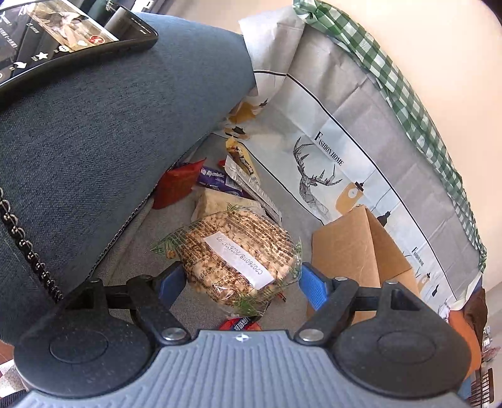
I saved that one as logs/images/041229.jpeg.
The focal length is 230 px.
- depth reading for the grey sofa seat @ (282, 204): 47.1cm
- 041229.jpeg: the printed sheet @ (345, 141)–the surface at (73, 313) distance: 69.3cm
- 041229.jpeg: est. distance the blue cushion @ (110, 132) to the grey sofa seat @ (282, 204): 39.9cm
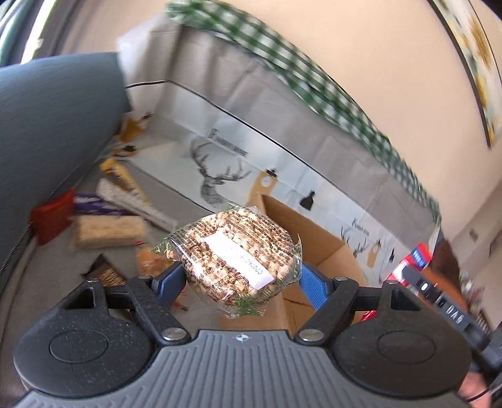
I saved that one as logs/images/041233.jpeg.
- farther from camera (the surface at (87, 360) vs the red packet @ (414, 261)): The red packet @ (414, 261)
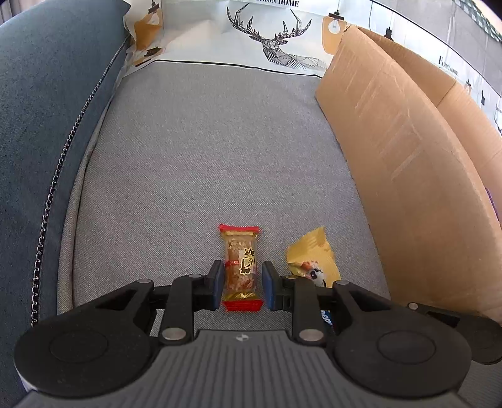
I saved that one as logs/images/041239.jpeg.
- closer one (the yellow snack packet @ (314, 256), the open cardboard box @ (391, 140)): The yellow snack packet
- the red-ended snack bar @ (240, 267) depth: 15.1cm
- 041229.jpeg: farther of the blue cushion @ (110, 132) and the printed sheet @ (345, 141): The printed sheet
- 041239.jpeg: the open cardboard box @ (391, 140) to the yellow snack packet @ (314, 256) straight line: 14.0cm
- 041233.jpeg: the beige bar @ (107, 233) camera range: 28.0cm
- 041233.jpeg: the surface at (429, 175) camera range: 97.8cm
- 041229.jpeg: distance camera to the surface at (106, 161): 10.2cm
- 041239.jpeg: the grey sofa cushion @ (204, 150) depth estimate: 22.7cm
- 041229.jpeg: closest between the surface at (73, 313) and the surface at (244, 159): The surface at (73, 313)
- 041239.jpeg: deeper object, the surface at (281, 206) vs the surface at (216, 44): The surface at (216, 44)
